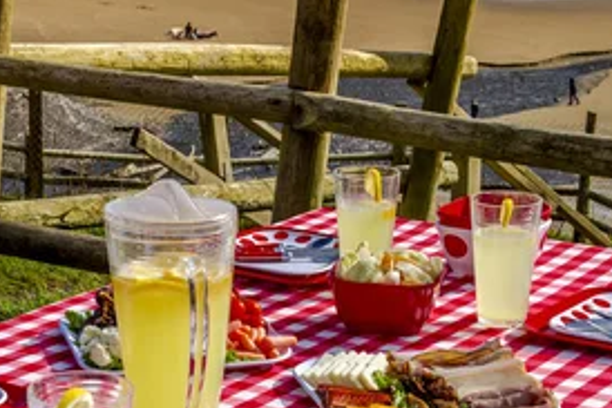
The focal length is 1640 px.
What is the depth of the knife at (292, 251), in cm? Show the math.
Opposite edges: (235, 252), (336, 249)
True span parallel to the image plane: about 20.3 cm
Span in pixels = sqrt((336 - 235)^2 + (252 - 249)^2) = 101 px
Distance = focal length * true span / span in pixels = 1640 * 20.3 / 101 = 329.6 cm
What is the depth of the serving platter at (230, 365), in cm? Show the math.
Opposite edges: (63, 340), (291, 356)
True span parallel to the image plane: about 36.9 cm
Span in pixels = sqrt((291 - 63)^2 + (356 - 340)^2) = 229 px
Distance = focal length * true span / span in pixels = 1640 * 36.9 / 229 = 264.3 cm
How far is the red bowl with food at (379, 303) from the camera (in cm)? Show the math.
Opposite edges: (334, 301), (434, 306)
True span parallel to the image plane: about 17.4 cm
Span in pixels = sqrt((434 - 334)^2 + (306 - 301)^2) = 100 px
Distance = focal length * true span / span in pixels = 1640 * 17.4 / 100 = 285.4 cm
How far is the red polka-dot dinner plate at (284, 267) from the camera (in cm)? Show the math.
Opposite edges: (235, 249), (335, 261)
True span parallel to the image plane: about 19.9 cm
Span in pixels = sqrt((335 - 235)^2 + (261 - 249)^2) = 101 px
Distance = focal length * true span / span in pixels = 1640 * 19.9 / 101 = 323.1 cm
